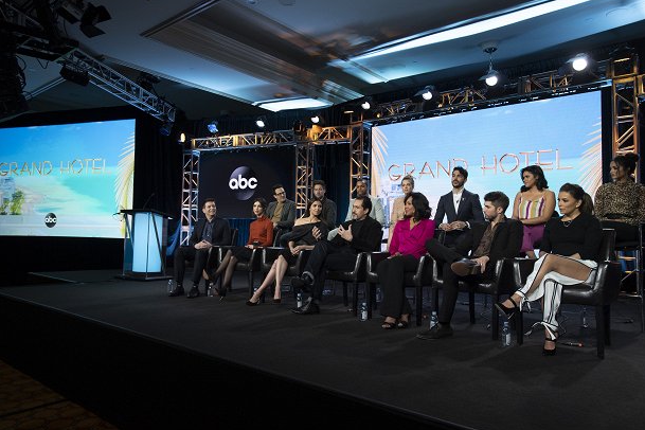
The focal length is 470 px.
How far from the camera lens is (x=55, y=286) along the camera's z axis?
17.6 ft

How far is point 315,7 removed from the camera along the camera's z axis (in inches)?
220

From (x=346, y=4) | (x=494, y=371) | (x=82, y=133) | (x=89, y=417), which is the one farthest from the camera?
(x=82, y=133)

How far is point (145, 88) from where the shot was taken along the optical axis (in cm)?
812

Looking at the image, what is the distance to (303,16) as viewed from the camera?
19.1 feet

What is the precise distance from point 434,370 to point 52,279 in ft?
19.0

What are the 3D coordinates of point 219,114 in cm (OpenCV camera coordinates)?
(-232, -226, 1055)

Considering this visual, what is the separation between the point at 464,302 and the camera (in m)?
5.00

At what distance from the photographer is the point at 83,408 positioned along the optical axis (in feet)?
10.2

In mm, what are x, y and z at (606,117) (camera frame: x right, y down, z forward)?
(3325, -1149, 5531)

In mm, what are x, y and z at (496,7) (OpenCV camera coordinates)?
(2030, -2421, 5484)

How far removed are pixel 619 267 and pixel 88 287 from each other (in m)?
5.18

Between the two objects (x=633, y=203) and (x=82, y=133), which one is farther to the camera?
(x=82, y=133)

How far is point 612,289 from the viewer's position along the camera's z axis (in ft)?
9.15

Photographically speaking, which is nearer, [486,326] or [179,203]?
[486,326]

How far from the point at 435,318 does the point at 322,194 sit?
6.95 feet

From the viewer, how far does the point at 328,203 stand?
16.4 feet

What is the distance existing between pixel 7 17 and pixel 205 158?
430 centimetres

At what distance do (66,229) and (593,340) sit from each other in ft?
27.6

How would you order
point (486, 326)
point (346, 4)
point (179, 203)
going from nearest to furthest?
point (486, 326) → point (346, 4) → point (179, 203)

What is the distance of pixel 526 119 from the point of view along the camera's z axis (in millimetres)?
6056

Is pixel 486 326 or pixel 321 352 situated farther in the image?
pixel 486 326

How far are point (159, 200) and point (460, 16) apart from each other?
6.98m
